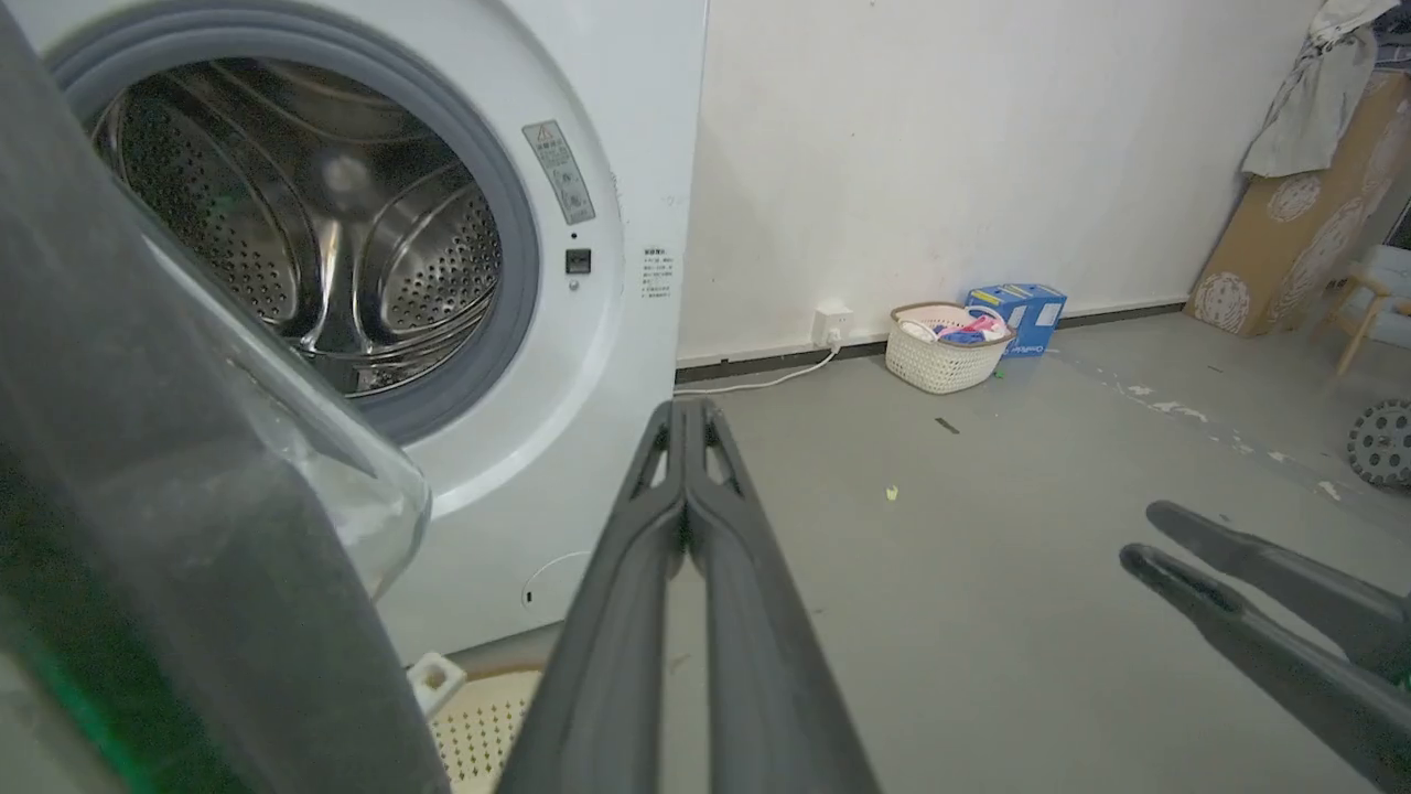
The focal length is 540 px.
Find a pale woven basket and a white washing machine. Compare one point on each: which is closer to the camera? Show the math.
Pale woven basket: pixel (943, 367), depth: about 130.9 cm
White washing machine: pixel (409, 158), depth: about 68.2 cm
Compare the depths: 68.2 < 130.9
Closer: white washing machine
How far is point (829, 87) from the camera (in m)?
1.05
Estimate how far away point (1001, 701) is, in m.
0.66
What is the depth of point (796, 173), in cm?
111.5
